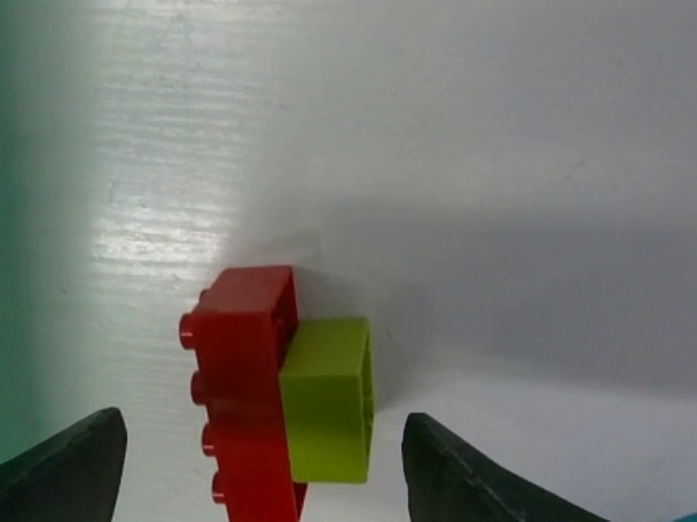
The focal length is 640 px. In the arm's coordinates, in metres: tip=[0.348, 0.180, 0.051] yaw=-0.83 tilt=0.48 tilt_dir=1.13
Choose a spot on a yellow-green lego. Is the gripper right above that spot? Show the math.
Yellow-green lego: at (327, 369)
Going straight down, the gripper lands at: (267, 409)
Gap right in the picture: about 0.014 m
Gap up in the picture: about 0.011 m
Picture right, in the arm's axes = (cos(yaw), sin(yaw)) = (cos(-0.83), sin(-0.83)) = (0.675, -0.738)
Picture up, in the arm's axes = (-sin(yaw), cos(yaw)) = (0.738, 0.675)
Move = gap right * picture right + gap up * picture up = 0.014 * (0.675, -0.738) + 0.011 * (0.738, 0.675) = (0.018, -0.003) m
Goal = tip + move = (0.348, 0.180) + (0.018, -0.003) = (0.366, 0.177) m
Distance to move = sqrt(0.018^2 + (-0.003)^2) = 0.018 m
Lined up (within 0.02 m)? 0.018 < 0.02, so yes
